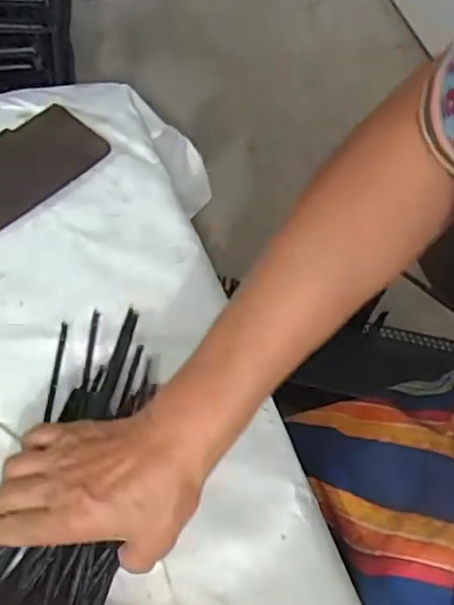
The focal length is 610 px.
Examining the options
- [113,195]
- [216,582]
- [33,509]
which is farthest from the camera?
[113,195]

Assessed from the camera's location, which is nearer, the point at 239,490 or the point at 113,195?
the point at 239,490

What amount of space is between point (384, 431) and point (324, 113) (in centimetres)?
124.4

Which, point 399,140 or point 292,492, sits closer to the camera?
point 399,140

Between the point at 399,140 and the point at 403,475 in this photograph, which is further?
the point at 403,475

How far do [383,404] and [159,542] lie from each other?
0.796 feet

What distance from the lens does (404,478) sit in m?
0.453

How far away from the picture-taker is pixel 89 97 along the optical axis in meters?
0.625

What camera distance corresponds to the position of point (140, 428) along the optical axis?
0.360 m

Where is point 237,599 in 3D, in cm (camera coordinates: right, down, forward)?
(0.8, 20.1, 39.1)

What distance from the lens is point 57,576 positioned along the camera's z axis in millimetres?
361

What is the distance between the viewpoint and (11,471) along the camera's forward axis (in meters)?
0.370

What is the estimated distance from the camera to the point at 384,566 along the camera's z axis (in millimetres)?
455

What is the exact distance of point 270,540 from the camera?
16.32 inches

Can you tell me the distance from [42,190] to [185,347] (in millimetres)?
215

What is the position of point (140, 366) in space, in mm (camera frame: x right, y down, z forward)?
(-68, 51, 466)

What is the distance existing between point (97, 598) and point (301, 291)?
230 mm

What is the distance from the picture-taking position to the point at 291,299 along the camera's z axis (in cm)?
35.6

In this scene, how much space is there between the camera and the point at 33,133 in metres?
0.589

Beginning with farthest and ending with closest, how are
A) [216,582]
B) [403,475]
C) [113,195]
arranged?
[113,195]
[403,475]
[216,582]

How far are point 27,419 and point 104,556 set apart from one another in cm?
12.8

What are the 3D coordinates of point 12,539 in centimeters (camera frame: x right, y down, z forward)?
(-13.2, 14.6, 34.6)

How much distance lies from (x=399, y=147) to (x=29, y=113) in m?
0.399
